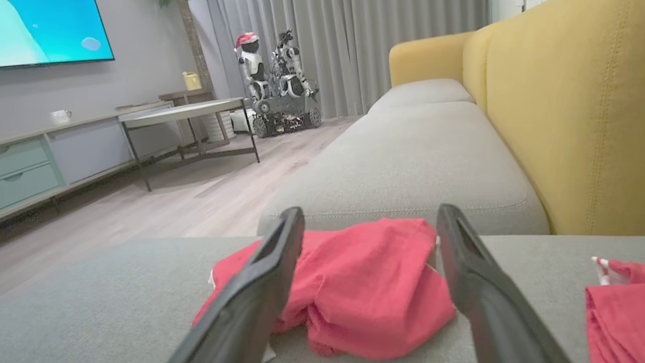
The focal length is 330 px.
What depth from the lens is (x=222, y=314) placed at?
0.245ft

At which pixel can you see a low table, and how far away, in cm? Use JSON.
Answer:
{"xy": [183, 116], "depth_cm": 216.7}

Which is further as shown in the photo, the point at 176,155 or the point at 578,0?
the point at 176,155

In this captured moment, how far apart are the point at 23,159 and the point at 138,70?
1341 mm

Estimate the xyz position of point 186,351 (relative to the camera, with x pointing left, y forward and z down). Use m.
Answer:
(0.026, 0.067, 0.033)

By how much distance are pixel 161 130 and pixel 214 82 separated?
1266 mm

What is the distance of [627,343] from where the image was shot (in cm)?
17.3

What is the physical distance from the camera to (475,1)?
121.15 inches

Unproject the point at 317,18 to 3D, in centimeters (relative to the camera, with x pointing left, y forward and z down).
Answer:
(4.6, 362.4, -173.5)

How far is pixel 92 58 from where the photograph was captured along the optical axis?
101.72 inches

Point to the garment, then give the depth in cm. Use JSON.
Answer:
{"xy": [366, 284], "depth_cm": 24.4}

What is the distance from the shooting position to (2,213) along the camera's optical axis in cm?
184.0

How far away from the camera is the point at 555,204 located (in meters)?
0.531

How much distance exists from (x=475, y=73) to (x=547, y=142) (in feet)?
4.199

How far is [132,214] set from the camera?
6.308ft

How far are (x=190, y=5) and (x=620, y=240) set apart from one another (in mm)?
4131

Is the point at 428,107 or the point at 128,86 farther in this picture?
the point at 128,86

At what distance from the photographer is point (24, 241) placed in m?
1.858

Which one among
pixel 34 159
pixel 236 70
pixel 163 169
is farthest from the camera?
pixel 236 70
